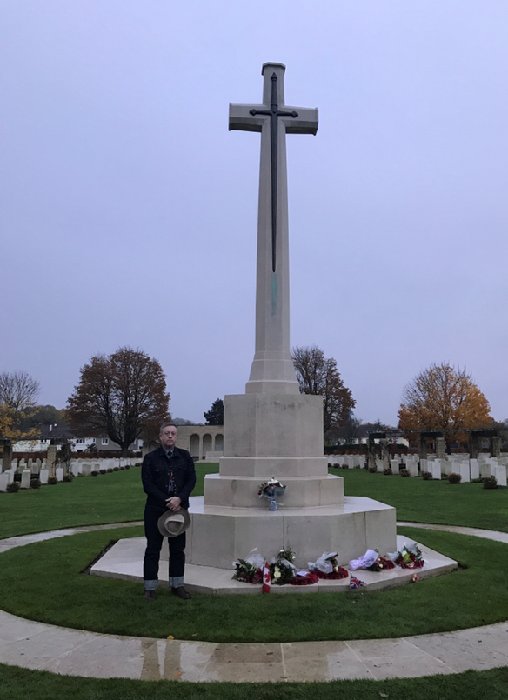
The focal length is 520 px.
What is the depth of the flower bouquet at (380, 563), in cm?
625.8
